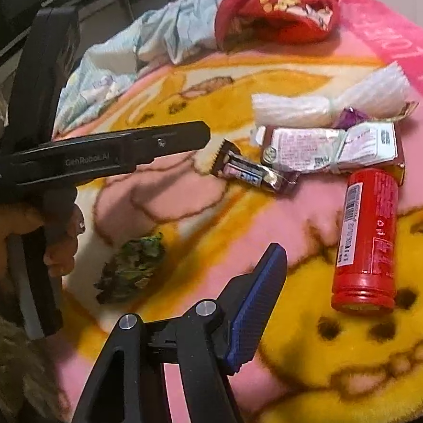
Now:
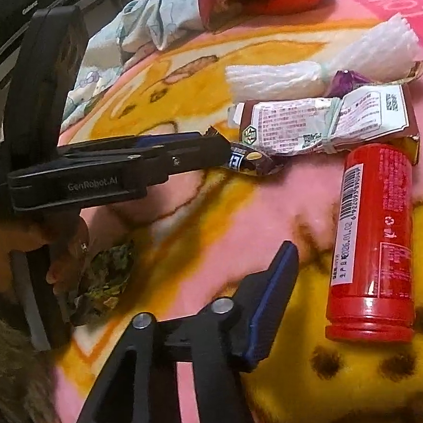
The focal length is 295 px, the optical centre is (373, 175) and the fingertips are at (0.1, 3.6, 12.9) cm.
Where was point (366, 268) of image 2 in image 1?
[363, 255]
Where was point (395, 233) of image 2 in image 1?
[384, 232]
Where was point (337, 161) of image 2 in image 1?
[341, 180]
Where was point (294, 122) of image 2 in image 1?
[308, 147]
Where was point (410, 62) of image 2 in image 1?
[402, 103]
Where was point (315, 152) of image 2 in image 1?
[324, 172]
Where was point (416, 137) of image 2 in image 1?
[402, 165]
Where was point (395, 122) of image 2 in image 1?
[387, 153]
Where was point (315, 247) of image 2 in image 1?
[322, 243]
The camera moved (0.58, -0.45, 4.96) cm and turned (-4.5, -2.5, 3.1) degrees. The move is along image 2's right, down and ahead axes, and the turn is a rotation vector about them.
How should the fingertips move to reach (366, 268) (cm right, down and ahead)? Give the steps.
Match in image 1: (363, 255)
Lens distortion: small
With the camera's turn undone = (363, 255) rotated by (4.5, 2.5, -3.1) degrees = (380, 231)
Disparity in y = 231 − 268 = -37 px
Pixels from centre = 231 − 175 = 56 px
Depth = (focal length × move down − pixels from centre × move ahead) / disparity = (295 × (-0.45) − 56 × 4.96) / (-37) = (-132.75 − 277.76) / (-37) = -410.51 / (-37) = 11.1 cm
Right of the camera ≈ -0.3 cm
Down from the camera ≈ 3.7 cm
From the fingertips = (right, down, depth) − fingertips = (-0.3, 3.7, 11.1) − (0.1, 3.6, 12.9) = (-0.4, 0.1, -1.8) cm
Between the fingers? yes
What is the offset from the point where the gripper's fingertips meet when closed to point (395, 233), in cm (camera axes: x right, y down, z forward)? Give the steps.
Match in image 1: (384, 232)
Lens distortion: small
With the camera's turn undone = (384, 232) rotated by (4.5, 2.5, -3.1) degrees = (399, 207)
Disparity in y = 207 − 233 = -26 px
Pixels from centre = 207 − 175 = 32 px
Depth = (focal length × move down − pixels from centre × move ahead) / disparity = (295 × (-0.45) − 32 × 4.96) / (-26) = (-132.75 − 158.72) / (-26) = -291.47 / (-26) = 11.2 cm
Right of the camera = (x − centre x) × depth / focal length = (395 − 373) × 11.2 / 295 = 0.8 cm
Down from the camera = (y − centre y) × depth / focal length = (233 − 175) × 11.2 / 295 = 2.2 cm
From the fingertips = (right, down, depth) − fingertips = (0.8, 2.2, 11.2) − (0.1, 3.6, 12.9) = (0.7, -1.4, -1.7) cm
Between the fingers? maybe
